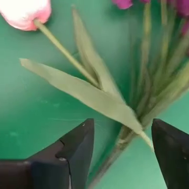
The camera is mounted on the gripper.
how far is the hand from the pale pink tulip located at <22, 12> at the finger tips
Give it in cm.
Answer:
10.5 centimetres.
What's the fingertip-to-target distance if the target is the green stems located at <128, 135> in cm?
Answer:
5.3 centimetres.
